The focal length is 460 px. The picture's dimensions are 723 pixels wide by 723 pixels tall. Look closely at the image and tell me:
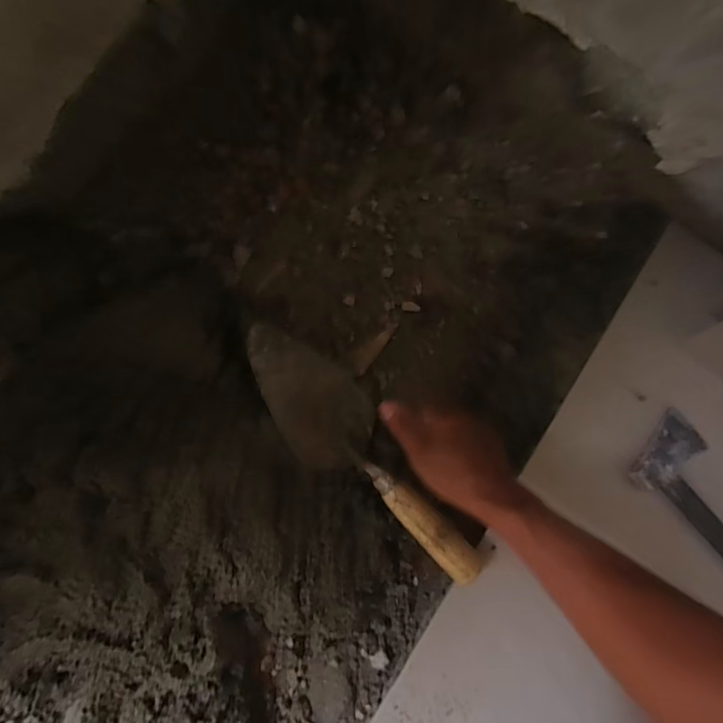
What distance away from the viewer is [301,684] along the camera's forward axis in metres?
0.446

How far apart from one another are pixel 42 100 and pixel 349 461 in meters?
0.402

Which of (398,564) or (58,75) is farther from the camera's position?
(398,564)

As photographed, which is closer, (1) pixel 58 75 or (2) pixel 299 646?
(1) pixel 58 75

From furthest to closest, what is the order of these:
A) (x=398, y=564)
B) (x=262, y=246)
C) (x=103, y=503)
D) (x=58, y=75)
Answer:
(x=262, y=246)
(x=398, y=564)
(x=103, y=503)
(x=58, y=75)

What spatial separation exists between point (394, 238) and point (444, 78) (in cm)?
20.7

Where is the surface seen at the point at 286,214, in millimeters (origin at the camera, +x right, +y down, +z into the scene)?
(-85, -166, 522)

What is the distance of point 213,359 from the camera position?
46.9cm

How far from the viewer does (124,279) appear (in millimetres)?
473

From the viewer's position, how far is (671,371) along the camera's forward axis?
0.504 metres

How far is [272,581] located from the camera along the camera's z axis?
1.378 feet

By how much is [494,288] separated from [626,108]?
21.4cm

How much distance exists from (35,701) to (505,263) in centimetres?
64.6

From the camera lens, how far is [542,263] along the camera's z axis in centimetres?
55.3

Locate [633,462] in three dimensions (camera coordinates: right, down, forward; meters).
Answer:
(0.281, 0.104, 0.479)

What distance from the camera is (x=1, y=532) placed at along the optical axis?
42.6cm

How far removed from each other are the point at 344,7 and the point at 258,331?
1.358 feet

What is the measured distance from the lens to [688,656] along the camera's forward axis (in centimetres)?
27.0

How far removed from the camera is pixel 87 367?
0.458m

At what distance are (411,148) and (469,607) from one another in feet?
1.677

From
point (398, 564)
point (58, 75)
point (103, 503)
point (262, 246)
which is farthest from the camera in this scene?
point (262, 246)

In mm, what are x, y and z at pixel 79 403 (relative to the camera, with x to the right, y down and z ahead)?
(-272, 40, 447)
